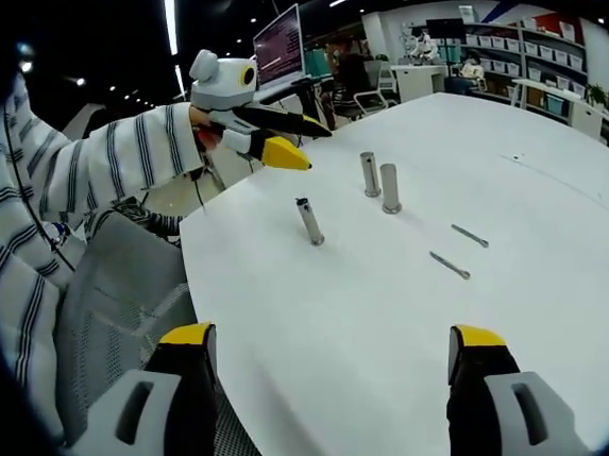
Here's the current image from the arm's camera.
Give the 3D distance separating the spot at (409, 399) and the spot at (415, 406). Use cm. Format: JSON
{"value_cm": 0.8}
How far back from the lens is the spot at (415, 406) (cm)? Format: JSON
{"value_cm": 11.3}
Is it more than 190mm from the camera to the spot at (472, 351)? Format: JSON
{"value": false}
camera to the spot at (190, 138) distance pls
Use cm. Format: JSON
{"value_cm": 24.5}
